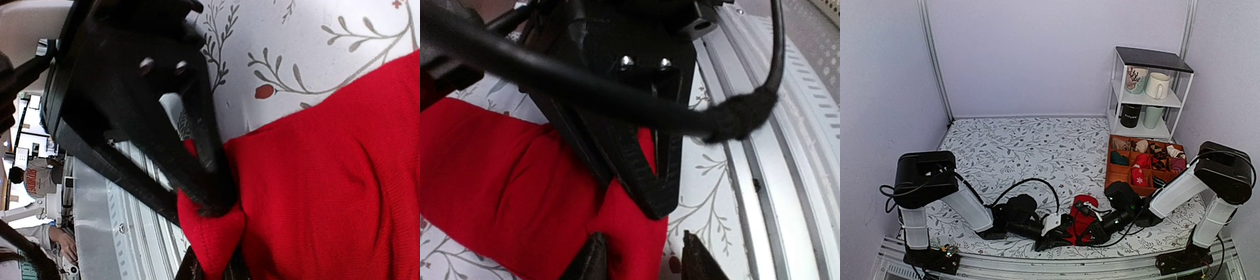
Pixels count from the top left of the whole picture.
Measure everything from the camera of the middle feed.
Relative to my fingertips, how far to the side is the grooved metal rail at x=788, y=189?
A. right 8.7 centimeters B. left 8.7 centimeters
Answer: A.
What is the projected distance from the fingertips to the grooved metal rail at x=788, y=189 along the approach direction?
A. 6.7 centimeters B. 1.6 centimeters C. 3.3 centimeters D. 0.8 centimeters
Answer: C.
